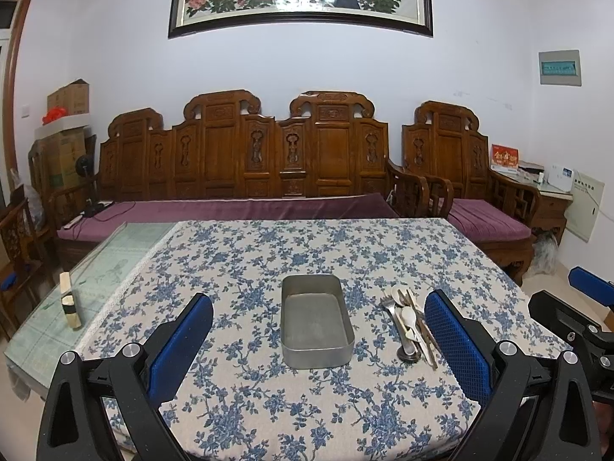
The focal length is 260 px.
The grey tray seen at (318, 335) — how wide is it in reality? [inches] That'd be about 5.3in.
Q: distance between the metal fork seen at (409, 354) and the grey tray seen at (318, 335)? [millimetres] Roughly 176mm.
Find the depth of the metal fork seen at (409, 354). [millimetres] 406mm.
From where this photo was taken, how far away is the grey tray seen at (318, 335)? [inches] Its depth is about 18.2in.
